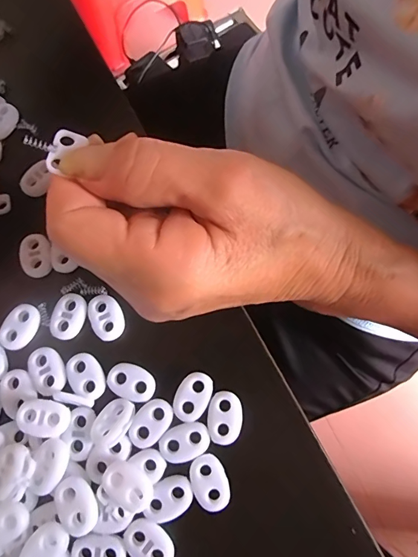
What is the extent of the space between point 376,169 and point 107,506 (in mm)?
233

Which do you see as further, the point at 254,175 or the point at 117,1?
the point at 117,1

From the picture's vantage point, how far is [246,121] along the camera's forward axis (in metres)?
0.341

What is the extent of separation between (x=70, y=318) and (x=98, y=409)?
0.148 feet

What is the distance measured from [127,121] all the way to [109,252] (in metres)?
0.199

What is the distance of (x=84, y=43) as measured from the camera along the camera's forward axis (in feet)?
0.877

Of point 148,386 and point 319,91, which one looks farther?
point 319,91

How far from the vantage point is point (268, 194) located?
13.8 cm

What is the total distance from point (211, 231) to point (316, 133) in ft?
0.537

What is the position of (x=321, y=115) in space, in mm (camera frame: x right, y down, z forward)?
(74, -107, 263)

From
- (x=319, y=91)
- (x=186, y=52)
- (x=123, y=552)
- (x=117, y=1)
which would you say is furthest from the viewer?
(x=117, y=1)

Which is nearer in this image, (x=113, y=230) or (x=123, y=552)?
(x=113, y=230)

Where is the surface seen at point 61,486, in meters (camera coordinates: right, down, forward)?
(-0.062, 0.087, 0.169)

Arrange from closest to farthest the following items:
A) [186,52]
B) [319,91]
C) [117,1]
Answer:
[319,91] → [186,52] → [117,1]

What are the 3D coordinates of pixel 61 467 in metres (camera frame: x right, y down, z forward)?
(-0.062, 0.080, 0.170)

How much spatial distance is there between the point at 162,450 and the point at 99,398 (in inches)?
1.47

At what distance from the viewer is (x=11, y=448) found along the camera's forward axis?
0.172 meters

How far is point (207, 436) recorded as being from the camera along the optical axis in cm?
18.0

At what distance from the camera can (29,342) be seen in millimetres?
194

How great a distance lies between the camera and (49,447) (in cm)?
17.3

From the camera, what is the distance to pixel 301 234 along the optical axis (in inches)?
5.74

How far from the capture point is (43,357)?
192mm

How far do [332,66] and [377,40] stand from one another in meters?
0.047
